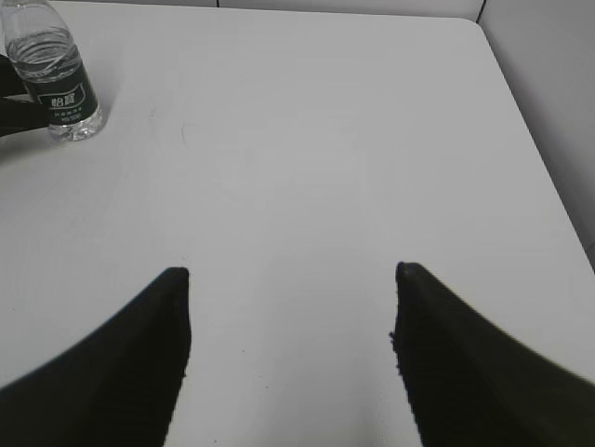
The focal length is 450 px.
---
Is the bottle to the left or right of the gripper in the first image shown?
left
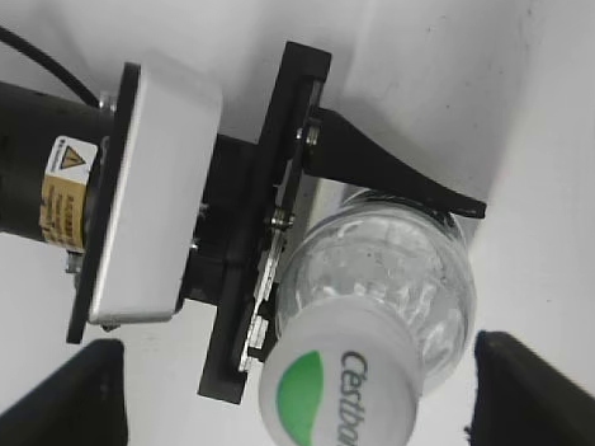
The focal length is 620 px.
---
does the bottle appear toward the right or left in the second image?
right
